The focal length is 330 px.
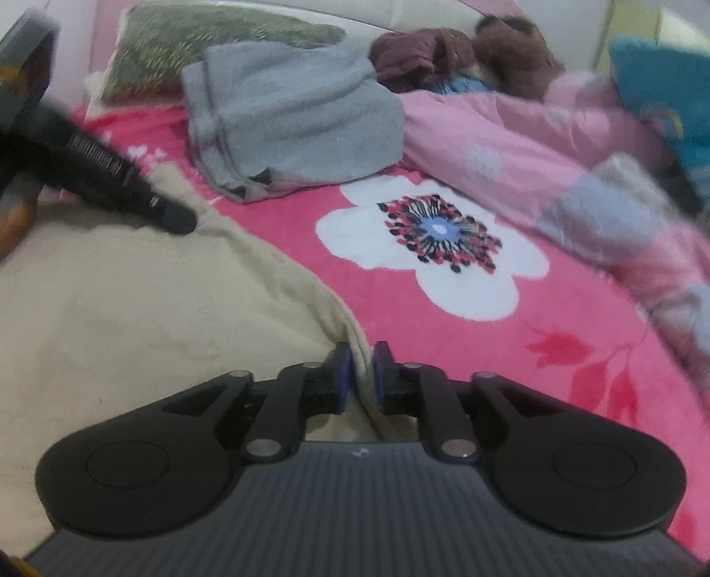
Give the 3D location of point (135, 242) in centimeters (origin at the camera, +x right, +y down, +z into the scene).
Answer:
(-13.7, -2.1, 16.7)

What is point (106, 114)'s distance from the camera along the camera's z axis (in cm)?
34.9

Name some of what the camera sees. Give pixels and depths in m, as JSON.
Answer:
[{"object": "green pillow", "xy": [159, 52], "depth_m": 0.346}, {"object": "tan pants", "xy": [147, 311], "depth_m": 0.142}, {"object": "pink flower blanket", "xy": [555, 377], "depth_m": 0.209}]

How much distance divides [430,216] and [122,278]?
0.290m

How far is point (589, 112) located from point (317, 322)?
64.0cm

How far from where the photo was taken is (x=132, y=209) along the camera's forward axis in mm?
174

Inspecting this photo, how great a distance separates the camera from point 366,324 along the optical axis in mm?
205

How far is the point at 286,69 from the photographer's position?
0.347 metres

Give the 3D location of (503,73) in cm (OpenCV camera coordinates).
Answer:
(36.6, -52.3, 69.1)

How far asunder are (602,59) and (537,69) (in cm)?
139.4

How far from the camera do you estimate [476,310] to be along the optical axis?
24.7cm

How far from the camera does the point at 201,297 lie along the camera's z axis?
0.518 ft

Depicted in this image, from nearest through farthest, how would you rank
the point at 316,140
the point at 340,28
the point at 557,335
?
the point at 557,335, the point at 316,140, the point at 340,28

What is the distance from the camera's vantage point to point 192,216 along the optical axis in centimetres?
19.0

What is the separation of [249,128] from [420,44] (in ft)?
1.707

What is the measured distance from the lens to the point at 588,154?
18.62 inches

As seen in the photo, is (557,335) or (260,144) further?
(260,144)

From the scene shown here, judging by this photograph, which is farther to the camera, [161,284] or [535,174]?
[535,174]
